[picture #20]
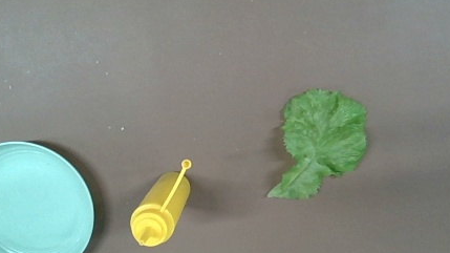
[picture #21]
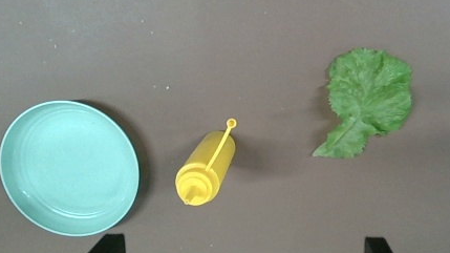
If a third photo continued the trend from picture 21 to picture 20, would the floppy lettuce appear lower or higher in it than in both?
Lower.

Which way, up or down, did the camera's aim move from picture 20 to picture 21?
Down.

